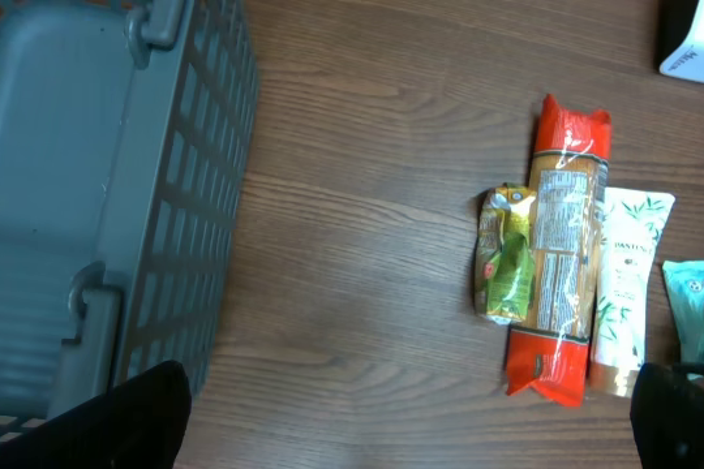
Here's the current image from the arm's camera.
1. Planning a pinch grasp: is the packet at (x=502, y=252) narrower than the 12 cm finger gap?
Yes.
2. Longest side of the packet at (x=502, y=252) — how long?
Roughly 12.7 cm.
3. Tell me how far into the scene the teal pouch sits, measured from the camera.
Roughly 44.3 cm.
